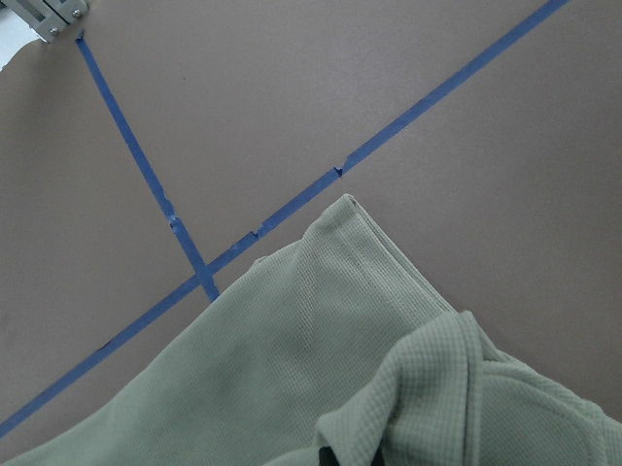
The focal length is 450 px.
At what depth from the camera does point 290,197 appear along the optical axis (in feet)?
1.100

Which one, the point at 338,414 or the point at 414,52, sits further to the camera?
the point at 414,52

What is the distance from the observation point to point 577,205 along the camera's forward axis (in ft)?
0.877

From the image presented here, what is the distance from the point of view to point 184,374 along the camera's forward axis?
0.306 meters

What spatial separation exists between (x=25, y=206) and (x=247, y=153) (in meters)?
0.236

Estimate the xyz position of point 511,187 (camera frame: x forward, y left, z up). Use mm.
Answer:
(284, -126, 28)

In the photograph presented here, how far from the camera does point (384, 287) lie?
0.282 meters

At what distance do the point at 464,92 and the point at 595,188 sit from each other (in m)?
0.109

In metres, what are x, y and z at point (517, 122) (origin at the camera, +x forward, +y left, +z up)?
(0.299, -0.136, 0.072)

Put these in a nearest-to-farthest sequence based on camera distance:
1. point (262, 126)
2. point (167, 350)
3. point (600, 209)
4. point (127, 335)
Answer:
point (600, 209) → point (167, 350) → point (127, 335) → point (262, 126)

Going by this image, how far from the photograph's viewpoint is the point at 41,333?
1.206ft

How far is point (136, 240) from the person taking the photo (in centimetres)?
37.0

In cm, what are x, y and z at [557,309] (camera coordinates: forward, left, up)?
(25.0, -13.6, -4.3)

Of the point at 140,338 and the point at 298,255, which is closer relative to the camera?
the point at 298,255

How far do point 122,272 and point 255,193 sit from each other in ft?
0.414

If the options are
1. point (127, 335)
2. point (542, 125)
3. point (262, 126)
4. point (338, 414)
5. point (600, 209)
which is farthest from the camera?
point (262, 126)

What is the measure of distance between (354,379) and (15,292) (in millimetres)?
314

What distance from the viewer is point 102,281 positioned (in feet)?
1.201

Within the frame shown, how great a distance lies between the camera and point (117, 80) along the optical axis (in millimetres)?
456

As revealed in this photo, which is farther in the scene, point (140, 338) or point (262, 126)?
point (262, 126)

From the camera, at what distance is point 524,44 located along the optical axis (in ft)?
1.042

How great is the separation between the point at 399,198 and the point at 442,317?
0.398ft

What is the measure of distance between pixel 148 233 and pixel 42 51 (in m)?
0.316
